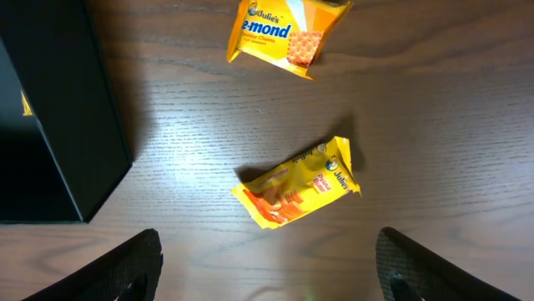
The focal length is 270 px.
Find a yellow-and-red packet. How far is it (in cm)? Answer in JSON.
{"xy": [282, 28], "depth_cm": 18.2}
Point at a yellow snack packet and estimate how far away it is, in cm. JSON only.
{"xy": [310, 180], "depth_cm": 24.0}
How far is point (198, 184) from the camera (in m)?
0.28
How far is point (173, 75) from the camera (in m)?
0.22
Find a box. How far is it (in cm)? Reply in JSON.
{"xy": [65, 159], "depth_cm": 17.3}
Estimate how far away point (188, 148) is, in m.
0.26
